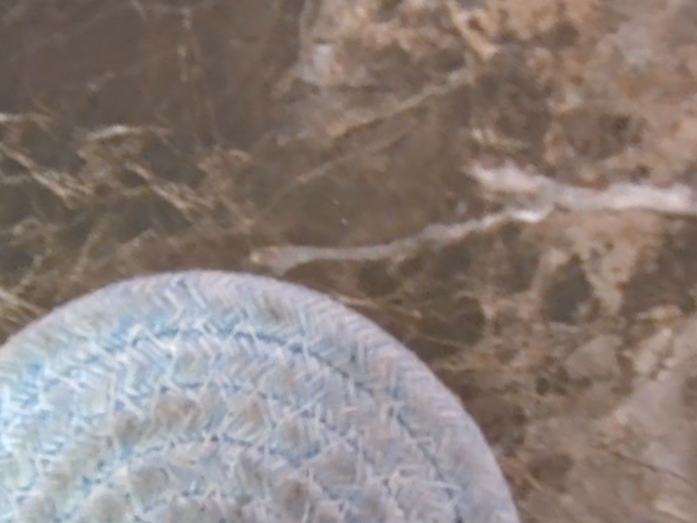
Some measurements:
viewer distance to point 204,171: 10.1 centimeters
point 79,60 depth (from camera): 10.3 centimeters
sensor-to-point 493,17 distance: 10.5 centimeters
